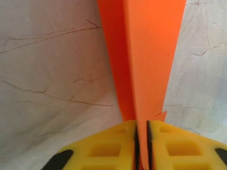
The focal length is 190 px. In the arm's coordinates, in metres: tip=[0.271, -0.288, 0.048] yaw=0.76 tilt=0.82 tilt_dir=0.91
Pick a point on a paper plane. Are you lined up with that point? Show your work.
Paper plane: at (147, 39)
Going straight down, the gripper lands at: (105, 105)
Offset right in the image ≈ 0.032 m
Offset up in the image ≈ 0.035 m
Image right, in the arm's axes = (cos(yaw), sin(yaw)) = (cos(0.76), sin(0.76)) = (0.725, 0.689)
Image up, in the arm's axes = (-sin(yaw), cos(yaw)) = (-0.689, 0.725)
Move = offset right · image right + offset up · image up = 0.032 · (0.725, 0.689) + 0.035 · (-0.689, 0.725) = (-0.001, 0.047) m
Target = tip + move = (0.271, -0.288) + (-0.001, 0.047) = (0.270, -0.241) m
Distance to move = √((-0.001)² + 0.047²) = 0.047 m
Lined up (within 0.02 m)? 0.047 ≥ 0.02, so no
